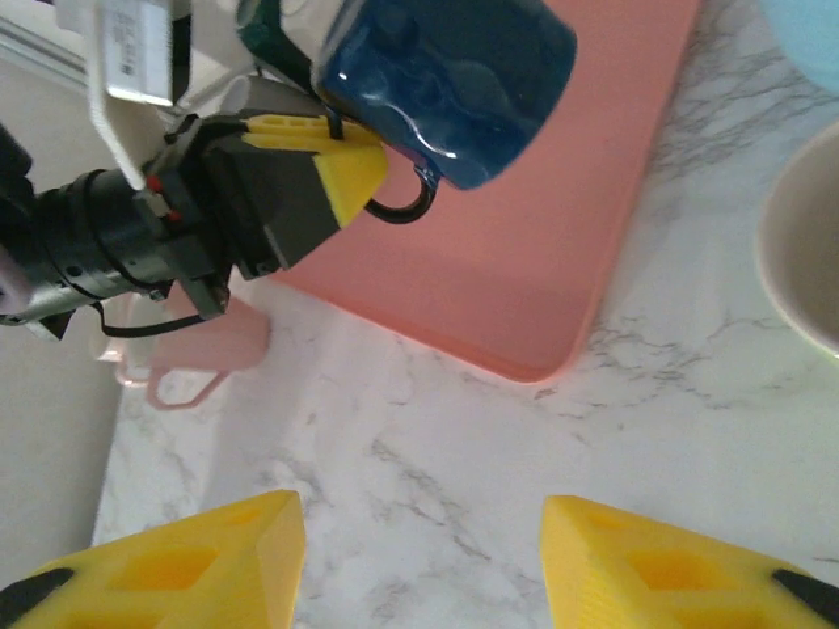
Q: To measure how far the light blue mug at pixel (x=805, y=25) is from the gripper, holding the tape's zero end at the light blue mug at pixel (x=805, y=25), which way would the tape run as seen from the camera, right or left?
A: Left
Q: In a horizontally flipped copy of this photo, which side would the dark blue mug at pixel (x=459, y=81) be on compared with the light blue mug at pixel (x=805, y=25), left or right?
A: Right
